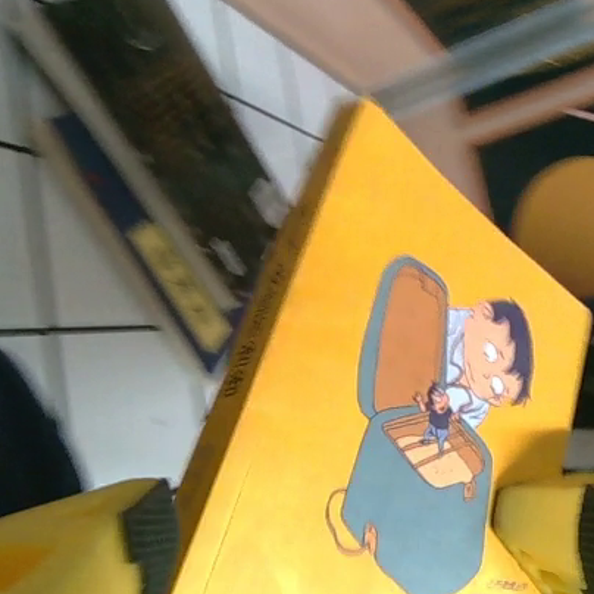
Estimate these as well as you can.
Query: If the aim is to nudge the yellow book at pixel [402, 383] so it ends up nearer the dark blue book at pixel [188, 313], should the gripper contact the yellow book at pixel [402, 383] on its left or right side from the camera's perspective?
Result: right
Query: Which vertical rule-of-thirds line is the dark blue book at pixel [188, 313] nearer to: right or left?
Result: left
Query: Suppose a radar at the camera lens pinged once. Would the echo off the yellow book at pixel [402, 383] arrive after the echo off the dark blue book at pixel [188, 313]?
Result: no
